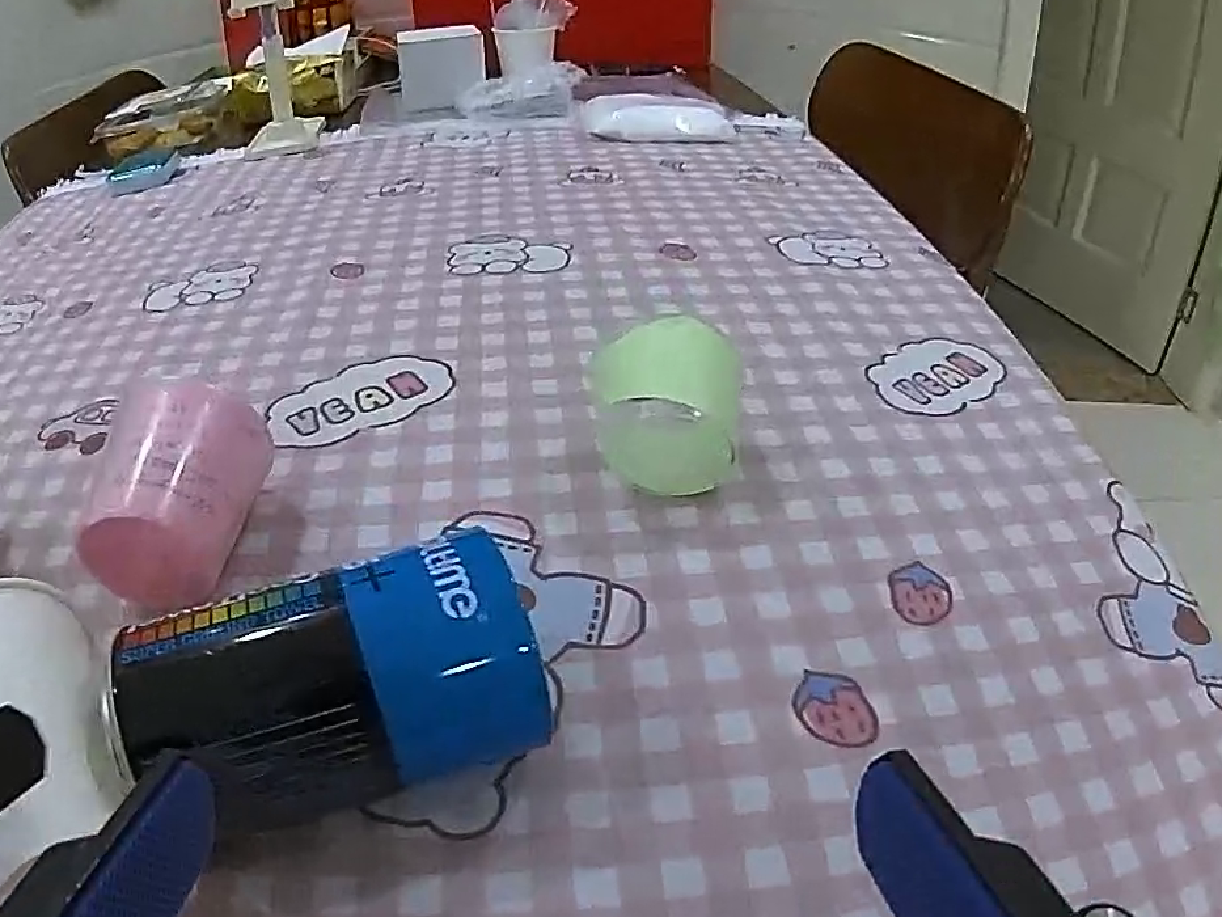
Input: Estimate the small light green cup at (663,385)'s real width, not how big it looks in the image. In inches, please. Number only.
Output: 2.1
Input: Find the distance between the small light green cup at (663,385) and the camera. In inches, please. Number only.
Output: 11.4
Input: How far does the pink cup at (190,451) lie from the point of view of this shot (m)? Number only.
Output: 0.272
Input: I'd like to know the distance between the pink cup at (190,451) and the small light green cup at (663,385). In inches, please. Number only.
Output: 6.8
